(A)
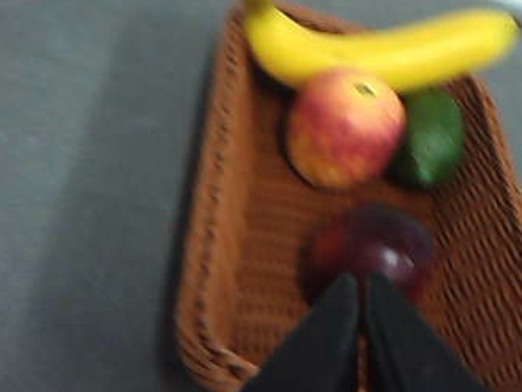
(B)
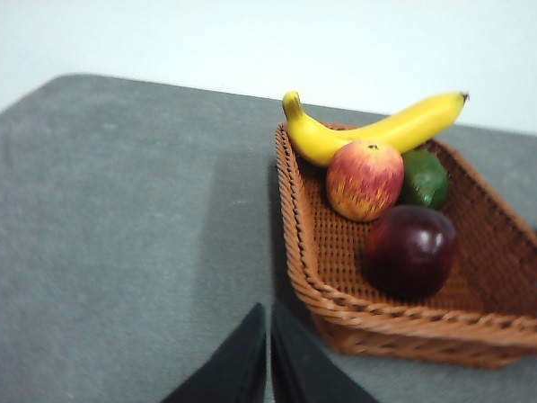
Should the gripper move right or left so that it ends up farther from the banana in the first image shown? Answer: left
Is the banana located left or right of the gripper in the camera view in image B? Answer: right
